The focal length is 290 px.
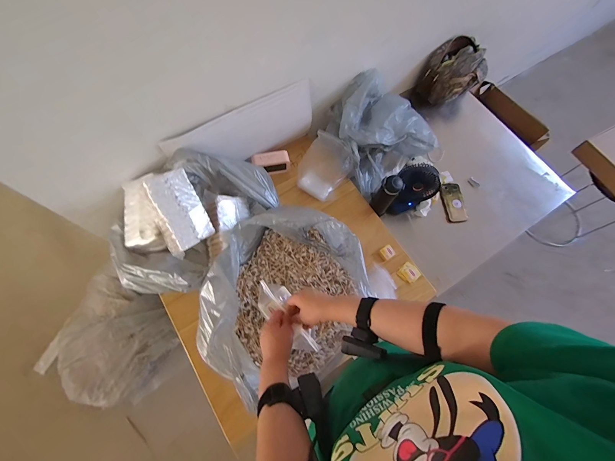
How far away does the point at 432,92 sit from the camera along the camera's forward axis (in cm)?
140.9

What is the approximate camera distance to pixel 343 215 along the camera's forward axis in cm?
112.5

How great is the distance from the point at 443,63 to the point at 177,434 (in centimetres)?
215.2

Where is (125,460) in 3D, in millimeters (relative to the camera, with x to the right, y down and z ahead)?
(-755, 954, 1207)

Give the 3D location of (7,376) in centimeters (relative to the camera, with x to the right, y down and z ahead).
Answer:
(-133.9, 65.1, 129.8)

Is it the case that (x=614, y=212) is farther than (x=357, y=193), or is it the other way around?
(x=614, y=212)

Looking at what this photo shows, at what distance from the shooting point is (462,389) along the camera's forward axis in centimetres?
27.0

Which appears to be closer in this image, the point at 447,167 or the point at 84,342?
the point at 84,342

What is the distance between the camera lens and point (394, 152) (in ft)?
4.168

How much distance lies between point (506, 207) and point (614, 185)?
1.464ft

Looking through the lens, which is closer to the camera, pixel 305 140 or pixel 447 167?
pixel 305 140

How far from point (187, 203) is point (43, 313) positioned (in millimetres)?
1216

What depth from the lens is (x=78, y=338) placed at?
122.8cm

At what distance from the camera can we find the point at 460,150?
1458mm

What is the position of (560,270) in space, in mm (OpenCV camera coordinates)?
(1505, 238, 1729)

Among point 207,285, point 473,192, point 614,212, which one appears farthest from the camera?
point 614,212

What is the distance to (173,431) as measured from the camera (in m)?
1.362

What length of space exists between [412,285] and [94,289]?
1303 millimetres

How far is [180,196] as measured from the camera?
2.599 ft

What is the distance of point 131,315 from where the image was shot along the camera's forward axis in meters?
1.253

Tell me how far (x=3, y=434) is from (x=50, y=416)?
0.221m

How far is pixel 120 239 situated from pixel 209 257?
0.265m

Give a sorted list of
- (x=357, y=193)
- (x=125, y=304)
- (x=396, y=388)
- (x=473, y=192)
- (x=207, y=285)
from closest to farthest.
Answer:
1. (x=396, y=388)
2. (x=207, y=285)
3. (x=357, y=193)
4. (x=125, y=304)
5. (x=473, y=192)
